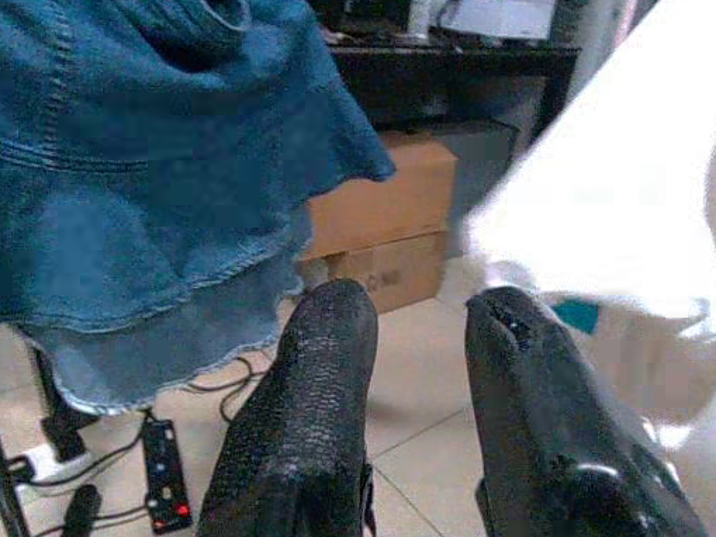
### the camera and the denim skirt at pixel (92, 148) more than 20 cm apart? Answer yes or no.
Yes

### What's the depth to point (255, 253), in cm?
55.4 cm

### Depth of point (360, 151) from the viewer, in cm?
62.3 cm

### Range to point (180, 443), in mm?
1078 mm

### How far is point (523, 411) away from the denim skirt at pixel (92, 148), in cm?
42.9 cm

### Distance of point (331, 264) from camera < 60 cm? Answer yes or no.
No

